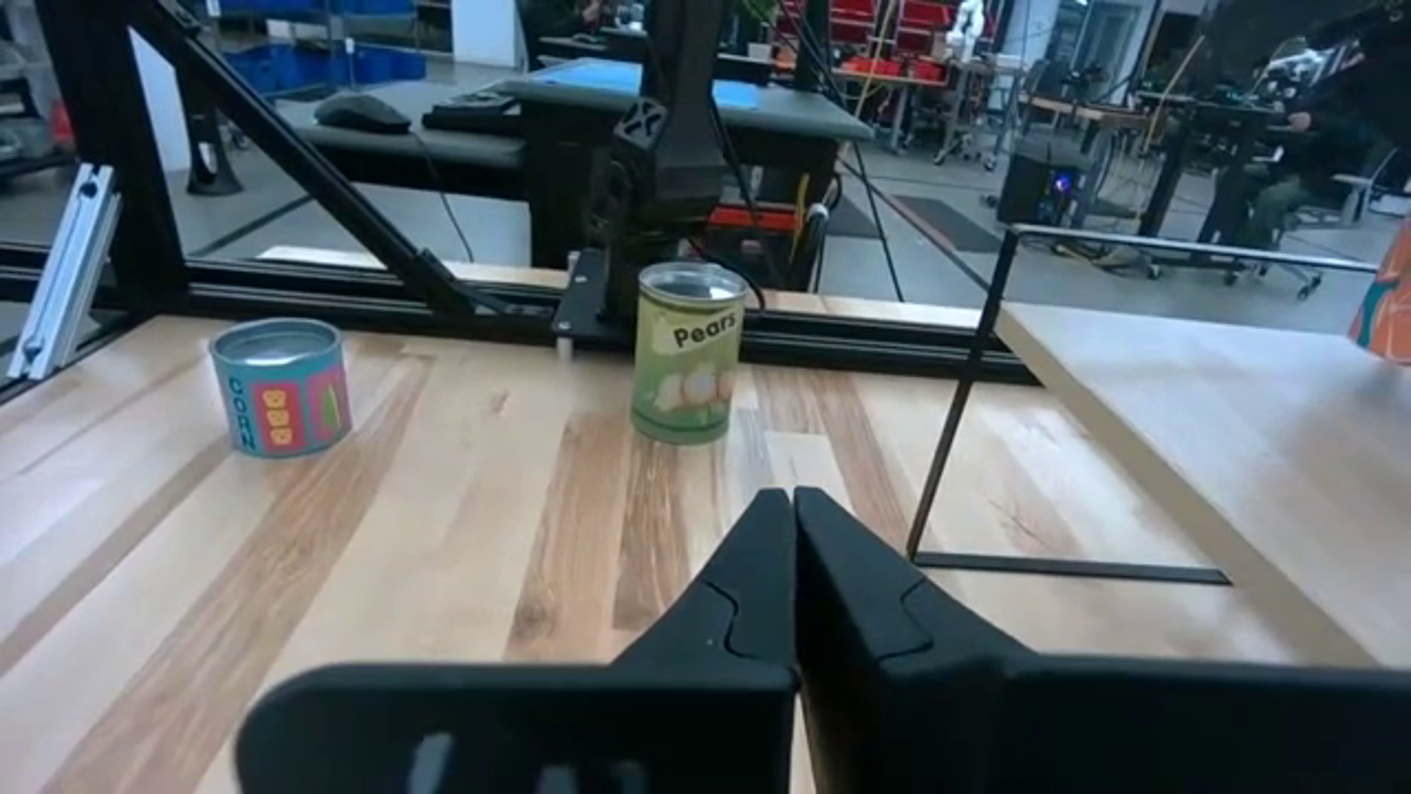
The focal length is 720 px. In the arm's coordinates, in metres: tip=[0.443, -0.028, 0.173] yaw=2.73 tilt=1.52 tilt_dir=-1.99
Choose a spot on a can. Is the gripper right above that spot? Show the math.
Can: at (276, 356)
Where the gripper would land: below the picture
Gap right in the picture ≈ -0.248 m
Gap up in the picture ≈ 0.283 m
Picture right, in the arm's axes = (cos(yaw), sin(yaw)) = (cos(2.73), sin(2.73)) = (-0.916, 0.400)
Picture up, in the arm's axes = (-sin(yaw), cos(yaw)) = (-0.400, -0.916)
Move = gap right * picture right + gap up * picture up = -0.248 * (-0.916, 0.400) + 0.283 * (-0.400, -0.916) = (0.114, -0.358) m
New position = tip + move = (0.443, -0.028) + (0.114, -0.358) = (0.557, -0.386) m
Distance to move = sqrt(0.114^2 + (-0.358)^2) = 0.376 m
Lined up (within 0.02 m)? 0.376 >= 0.02, so no
